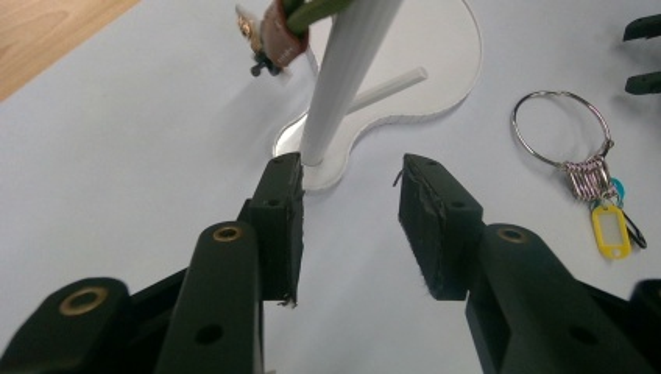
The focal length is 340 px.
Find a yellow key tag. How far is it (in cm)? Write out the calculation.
Location: (608, 222)
Edges: (605, 206), (616, 258)
Span in pixels = √((616 - 605)² + (258 - 206)²) = 53 px
Actual span ≈ 4.6 cm
Depth = focal length · actual span / span in pixels = 340 · 4.6 / 53 = 29.5 cm
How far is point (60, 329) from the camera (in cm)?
5.2
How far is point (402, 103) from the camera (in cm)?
28.7
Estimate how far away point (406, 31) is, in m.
0.307
